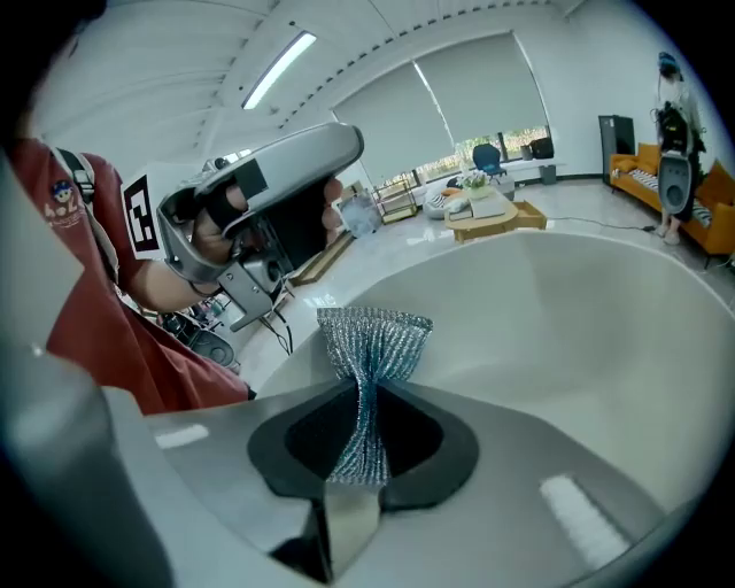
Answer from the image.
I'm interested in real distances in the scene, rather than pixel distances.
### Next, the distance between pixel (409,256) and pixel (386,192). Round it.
Between pixel (409,256) and pixel (386,192), the distance is 2.0 metres.

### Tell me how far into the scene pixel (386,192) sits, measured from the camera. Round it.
From the lens, pixel (386,192) is about 3.2 metres away.

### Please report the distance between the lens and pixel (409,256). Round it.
From the lens, pixel (409,256) is about 2.0 metres away.

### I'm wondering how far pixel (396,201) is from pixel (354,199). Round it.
Straight-line distance, pixel (354,199) to pixel (396,201): 0.8 metres.

